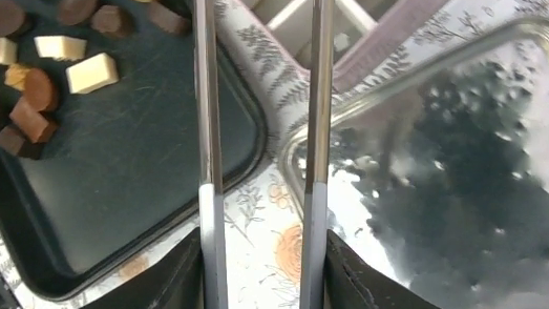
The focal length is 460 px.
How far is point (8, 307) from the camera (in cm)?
40.1
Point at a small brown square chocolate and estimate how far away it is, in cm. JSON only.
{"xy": [38, 127], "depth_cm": 36.7}
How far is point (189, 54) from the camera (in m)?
0.340
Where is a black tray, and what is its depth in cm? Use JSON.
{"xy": [84, 204], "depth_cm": 37.2}
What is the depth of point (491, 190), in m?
0.274
